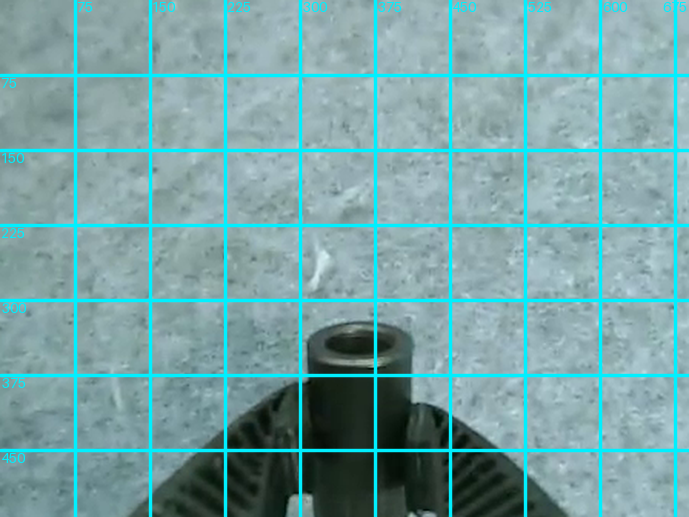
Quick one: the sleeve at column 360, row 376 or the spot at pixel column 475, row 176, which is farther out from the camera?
the spot at pixel column 475, row 176
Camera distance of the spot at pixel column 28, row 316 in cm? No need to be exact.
18 cm, roughly.
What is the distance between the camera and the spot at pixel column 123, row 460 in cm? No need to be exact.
17 cm from the camera.
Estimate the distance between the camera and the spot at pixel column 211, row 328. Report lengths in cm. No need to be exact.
It's 18 cm away.
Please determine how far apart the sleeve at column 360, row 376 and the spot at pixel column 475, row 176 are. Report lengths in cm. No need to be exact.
8 cm
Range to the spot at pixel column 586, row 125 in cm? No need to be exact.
Roughly 18 cm from the viewpoint.
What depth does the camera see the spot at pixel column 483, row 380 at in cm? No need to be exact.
The spot at pixel column 483, row 380 sits about 17 cm away.
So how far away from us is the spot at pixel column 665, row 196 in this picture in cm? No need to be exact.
17 cm or so.
